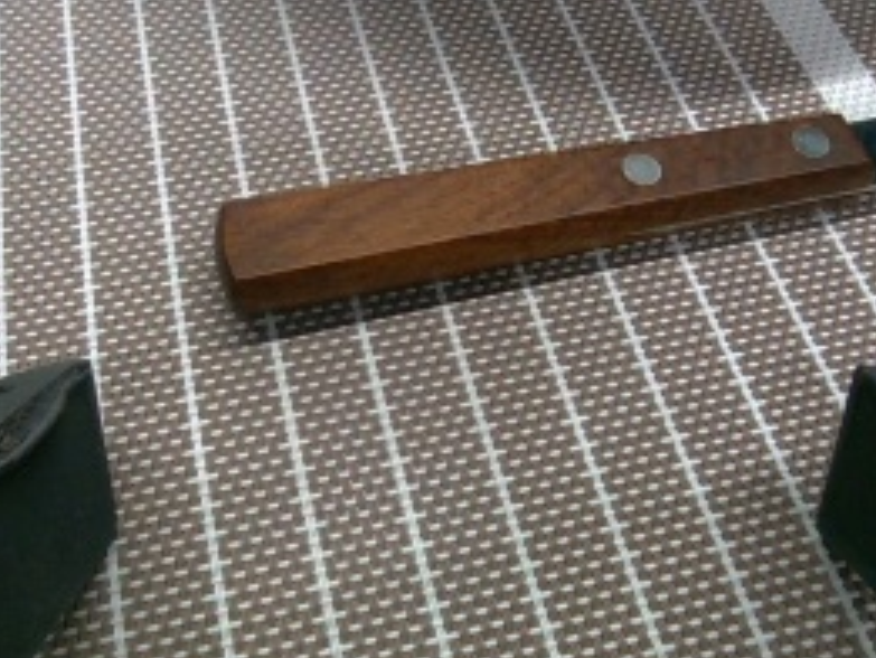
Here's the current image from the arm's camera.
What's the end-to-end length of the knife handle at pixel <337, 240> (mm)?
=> 99
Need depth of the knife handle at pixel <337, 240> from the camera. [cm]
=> 9.9
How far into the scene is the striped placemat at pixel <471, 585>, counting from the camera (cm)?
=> 9.2
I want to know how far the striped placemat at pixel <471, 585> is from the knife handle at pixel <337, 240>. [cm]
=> 4.9
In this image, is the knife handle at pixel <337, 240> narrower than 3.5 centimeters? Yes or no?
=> yes
